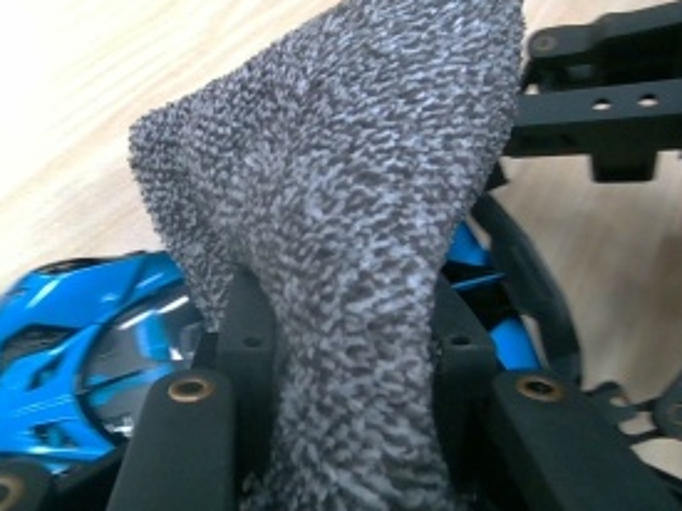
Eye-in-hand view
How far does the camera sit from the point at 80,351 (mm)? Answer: Looks like 116 millimeters.
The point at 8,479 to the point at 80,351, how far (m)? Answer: My estimate is 0.068 meters.
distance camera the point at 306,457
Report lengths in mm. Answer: 67 millimeters.
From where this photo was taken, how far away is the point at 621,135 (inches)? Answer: 5.9 inches, roughly.
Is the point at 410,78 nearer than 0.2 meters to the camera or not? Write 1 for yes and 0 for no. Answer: 1
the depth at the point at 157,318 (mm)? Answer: It's about 118 millimeters away.
